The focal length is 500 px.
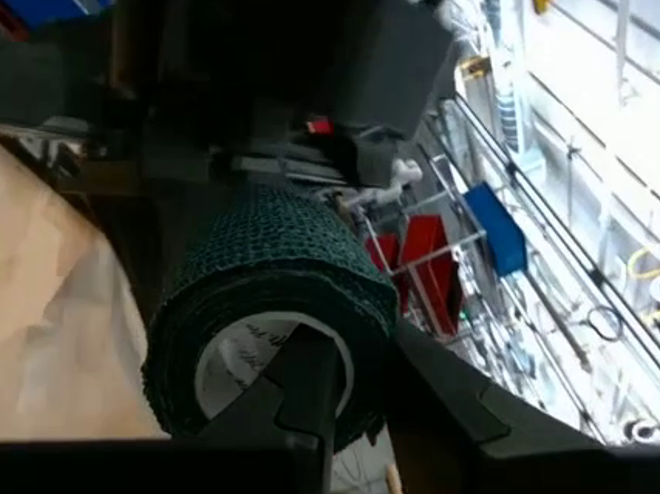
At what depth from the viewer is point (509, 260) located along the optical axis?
10.381 ft

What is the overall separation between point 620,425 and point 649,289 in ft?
4.144

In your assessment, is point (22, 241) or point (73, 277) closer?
point (22, 241)

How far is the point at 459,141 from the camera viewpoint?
16.843 feet

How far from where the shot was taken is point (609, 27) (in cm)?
337.0

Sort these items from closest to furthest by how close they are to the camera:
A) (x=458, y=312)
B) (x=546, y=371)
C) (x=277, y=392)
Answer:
(x=277, y=392) → (x=458, y=312) → (x=546, y=371)

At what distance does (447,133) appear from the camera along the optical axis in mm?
5184

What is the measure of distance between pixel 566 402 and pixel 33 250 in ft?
16.482

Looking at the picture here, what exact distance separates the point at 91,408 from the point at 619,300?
4.199 m

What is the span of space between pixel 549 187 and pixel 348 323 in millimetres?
5167

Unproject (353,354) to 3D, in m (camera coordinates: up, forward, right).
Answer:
(-0.020, 0.093, 0.004)

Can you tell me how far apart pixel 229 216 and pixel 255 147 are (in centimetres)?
5.8

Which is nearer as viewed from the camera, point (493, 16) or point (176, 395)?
point (176, 395)

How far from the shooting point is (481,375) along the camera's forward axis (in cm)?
7.6

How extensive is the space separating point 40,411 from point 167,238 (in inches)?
16.14

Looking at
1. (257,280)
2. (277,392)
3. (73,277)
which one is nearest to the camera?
(277,392)

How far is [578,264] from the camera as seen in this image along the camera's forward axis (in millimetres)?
4138

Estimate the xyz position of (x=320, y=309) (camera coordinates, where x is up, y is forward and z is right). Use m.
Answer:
(-0.011, 0.091, -0.002)

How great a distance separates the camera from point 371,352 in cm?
9.3

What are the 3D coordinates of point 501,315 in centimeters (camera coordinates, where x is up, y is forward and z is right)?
(-64.3, 471.9, 159.6)

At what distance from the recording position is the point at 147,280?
16.6 cm

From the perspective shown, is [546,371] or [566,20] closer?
[566,20]

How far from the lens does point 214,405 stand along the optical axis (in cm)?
9.7
